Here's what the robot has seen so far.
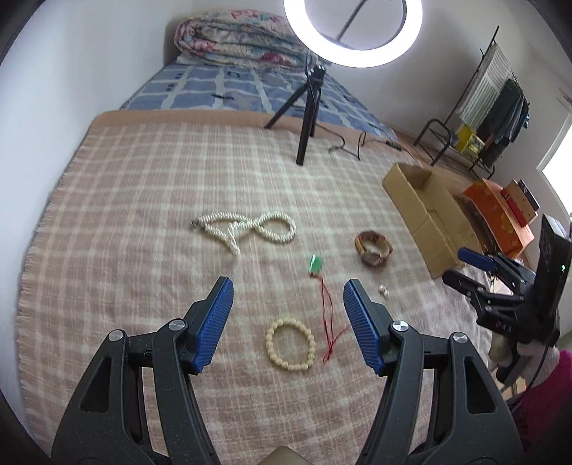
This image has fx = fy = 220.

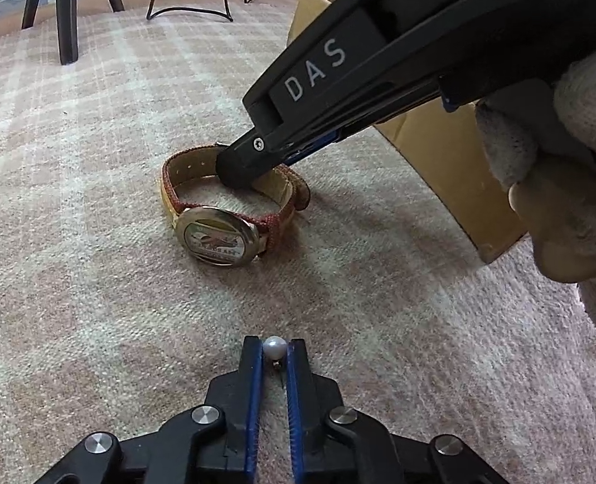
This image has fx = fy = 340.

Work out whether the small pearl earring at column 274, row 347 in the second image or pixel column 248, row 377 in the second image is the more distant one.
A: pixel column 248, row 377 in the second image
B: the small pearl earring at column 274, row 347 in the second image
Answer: B
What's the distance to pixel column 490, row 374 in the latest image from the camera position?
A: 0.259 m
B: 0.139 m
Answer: B
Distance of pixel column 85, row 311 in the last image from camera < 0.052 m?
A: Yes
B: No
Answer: B
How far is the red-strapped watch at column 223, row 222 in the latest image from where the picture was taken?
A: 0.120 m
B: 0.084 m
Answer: A
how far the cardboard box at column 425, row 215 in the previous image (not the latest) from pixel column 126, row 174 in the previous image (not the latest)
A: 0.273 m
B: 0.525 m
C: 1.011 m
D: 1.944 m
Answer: B
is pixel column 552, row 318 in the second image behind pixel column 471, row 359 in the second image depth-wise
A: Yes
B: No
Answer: A
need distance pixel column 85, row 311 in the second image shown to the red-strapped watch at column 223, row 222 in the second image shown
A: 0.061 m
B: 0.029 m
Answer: A
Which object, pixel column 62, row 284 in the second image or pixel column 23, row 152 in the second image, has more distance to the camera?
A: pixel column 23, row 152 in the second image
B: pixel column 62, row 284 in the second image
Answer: A
